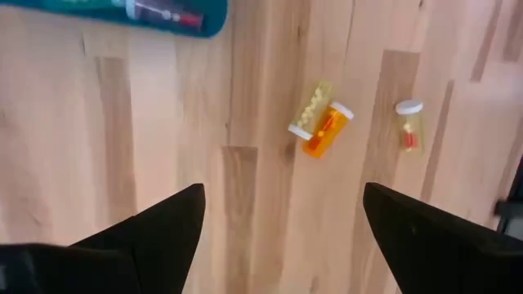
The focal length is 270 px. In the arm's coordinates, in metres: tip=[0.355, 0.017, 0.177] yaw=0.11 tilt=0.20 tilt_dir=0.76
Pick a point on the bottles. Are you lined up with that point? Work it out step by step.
Bottles: pixel (321, 129)
Going straight down, the gripper lands at: (246, 130)
Gap right in the picture: about 0.081 m
Gap up in the picture: about 0.000 m
Picture right, in the arm's axes = (cos(yaw), sin(yaw)) = (cos(0.11), sin(0.11)) = (0.994, 0.110)
Picture up, in the arm's axes = (-sin(yaw), cos(yaw)) = (-0.110, 0.994)
Move = gap right * picture right + gap up * picture up = 0.081 * (0.994, 0.110) + 0.000 * (-0.110, 0.994) = (0.081, 0.009) m
Goal = tip + move = (0.355, 0.017) + (0.081, 0.009) = (0.436, 0.026) m
Distance to move = sqrt(0.081^2 + 0.009^2) = 0.081 m
Lined up (within 0.02 m)? 0.081 >= 0.02, so no
